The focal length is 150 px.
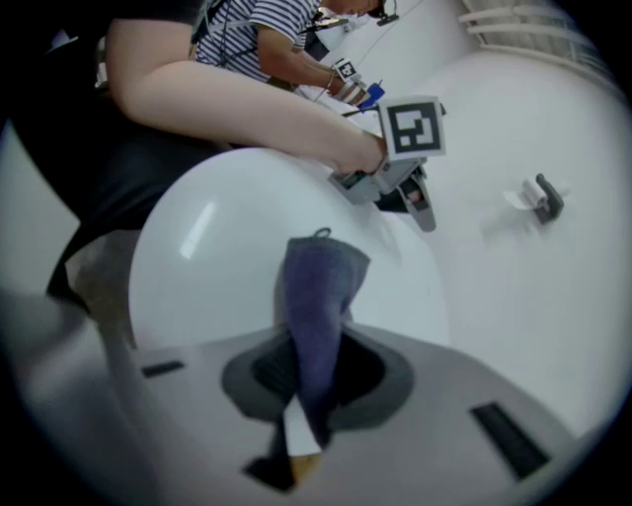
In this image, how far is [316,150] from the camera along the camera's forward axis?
0.158m

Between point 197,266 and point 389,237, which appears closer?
point 197,266

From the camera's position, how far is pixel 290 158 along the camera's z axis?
0.172 m

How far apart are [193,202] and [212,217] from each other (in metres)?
0.021

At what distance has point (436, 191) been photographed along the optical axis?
27.29 inches

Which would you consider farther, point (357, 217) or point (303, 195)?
point (357, 217)

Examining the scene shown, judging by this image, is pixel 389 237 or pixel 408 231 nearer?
pixel 389 237

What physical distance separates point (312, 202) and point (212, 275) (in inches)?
4.92

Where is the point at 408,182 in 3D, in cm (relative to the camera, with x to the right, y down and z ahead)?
(11.5, -8.6, 16.3)

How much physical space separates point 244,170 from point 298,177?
0.212 feet

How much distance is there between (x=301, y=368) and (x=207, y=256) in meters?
0.096

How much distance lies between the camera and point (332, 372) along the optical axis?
0.076 meters

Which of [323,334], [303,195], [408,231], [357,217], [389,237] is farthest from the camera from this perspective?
[408,231]

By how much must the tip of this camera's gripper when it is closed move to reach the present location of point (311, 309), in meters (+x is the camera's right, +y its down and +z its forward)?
(0.003, -0.017, -0.020)

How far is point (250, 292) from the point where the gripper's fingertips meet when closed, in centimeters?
4.8

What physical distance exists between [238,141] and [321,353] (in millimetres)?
219

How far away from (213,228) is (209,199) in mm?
27

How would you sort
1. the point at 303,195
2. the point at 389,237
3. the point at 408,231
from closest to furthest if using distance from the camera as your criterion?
the point at 303,195 < the point at 389,237 < the point at 408,231

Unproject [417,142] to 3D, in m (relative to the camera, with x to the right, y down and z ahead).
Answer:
(0.103, -0.111, 0.118)

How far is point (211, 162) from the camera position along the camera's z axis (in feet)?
0.359

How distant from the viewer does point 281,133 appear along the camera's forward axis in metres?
0.137

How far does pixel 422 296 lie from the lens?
293mm

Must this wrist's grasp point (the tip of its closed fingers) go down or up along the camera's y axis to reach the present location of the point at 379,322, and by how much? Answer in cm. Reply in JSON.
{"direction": "down", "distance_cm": 3.8}

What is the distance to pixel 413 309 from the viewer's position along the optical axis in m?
0.244

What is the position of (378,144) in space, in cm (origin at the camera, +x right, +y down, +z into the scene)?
(7.0, -12.1, 14.4)

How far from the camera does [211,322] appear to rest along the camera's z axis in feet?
0.258

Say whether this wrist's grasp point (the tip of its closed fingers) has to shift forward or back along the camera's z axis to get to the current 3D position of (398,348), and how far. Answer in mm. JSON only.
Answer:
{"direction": "back", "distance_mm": 44}
